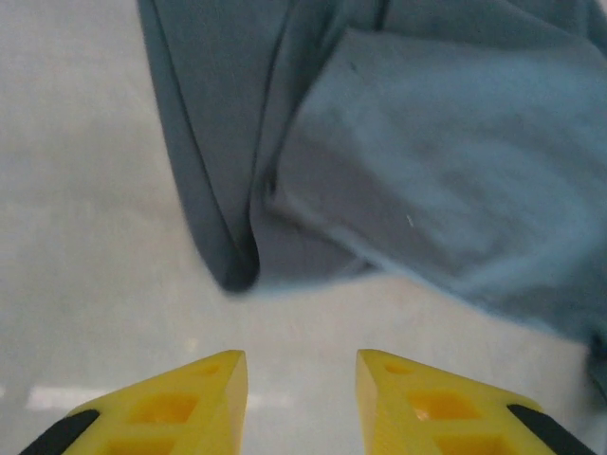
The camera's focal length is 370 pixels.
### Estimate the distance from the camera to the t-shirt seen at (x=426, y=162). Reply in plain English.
That's 0.181m.

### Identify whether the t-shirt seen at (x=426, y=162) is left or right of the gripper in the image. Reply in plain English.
Right, as far as I can tell.

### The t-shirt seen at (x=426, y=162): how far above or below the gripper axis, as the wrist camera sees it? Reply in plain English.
0.022m up in the wrist view.

